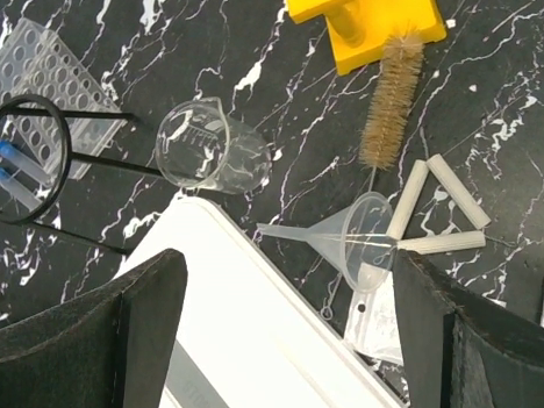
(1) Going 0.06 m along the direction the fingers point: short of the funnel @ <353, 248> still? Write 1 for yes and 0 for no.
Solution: 1
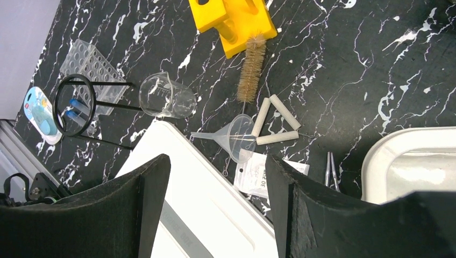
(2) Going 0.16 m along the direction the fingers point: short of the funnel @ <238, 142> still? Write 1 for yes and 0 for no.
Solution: 0
